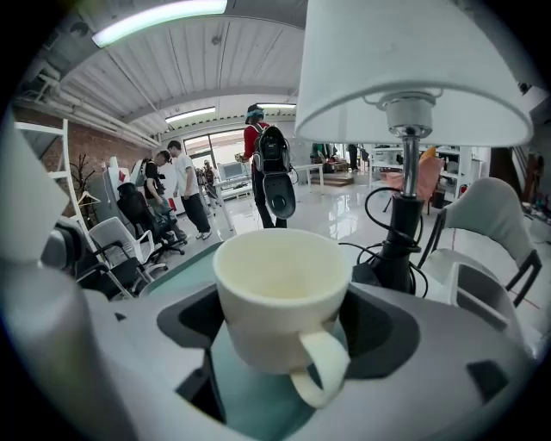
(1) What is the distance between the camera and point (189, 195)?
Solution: Depth: 66.1 in.
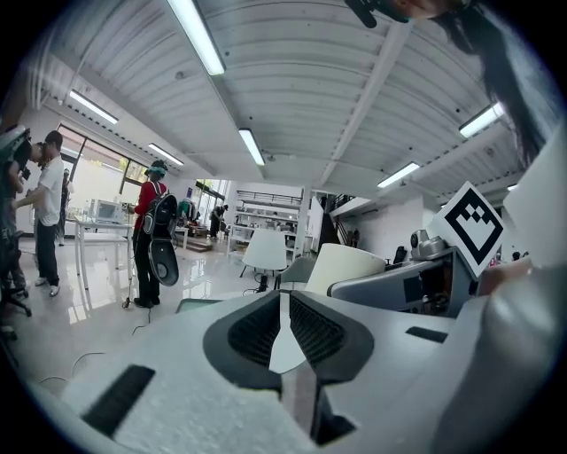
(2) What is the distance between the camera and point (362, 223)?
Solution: Depth: 243.5 in.
